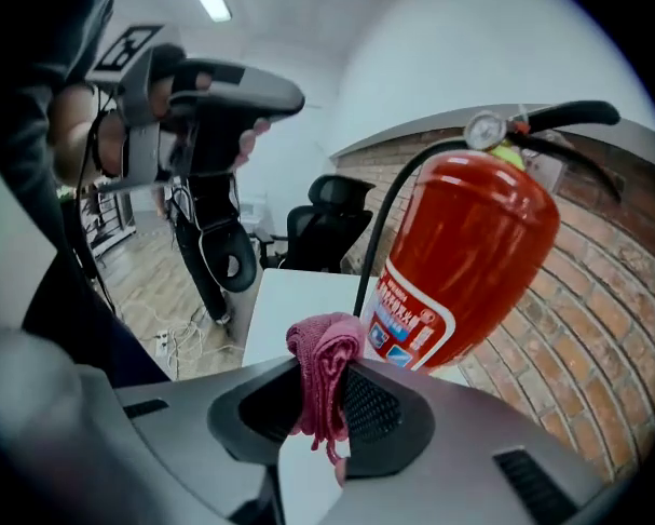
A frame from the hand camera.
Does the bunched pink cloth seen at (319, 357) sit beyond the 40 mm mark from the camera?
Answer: yes
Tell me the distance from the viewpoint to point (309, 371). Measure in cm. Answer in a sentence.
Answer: Along the camera's viewing axis, point (309, 371) is 8.6 cm out.
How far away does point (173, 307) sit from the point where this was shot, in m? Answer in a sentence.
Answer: From the viewpoint of this photo, point (173, 307) is 1.087 m away.
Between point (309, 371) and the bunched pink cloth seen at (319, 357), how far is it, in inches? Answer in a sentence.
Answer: Point (309, 371) lies at a distance from the bunched pink cloth seen at (319, 357) of about 0.5 in.
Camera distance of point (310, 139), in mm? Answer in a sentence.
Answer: From where the picture was taken, point (310, 139) is about 2036 mm away.
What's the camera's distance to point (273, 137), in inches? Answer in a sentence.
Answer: From the lens, point (273, 137) is about 75.5 in away.
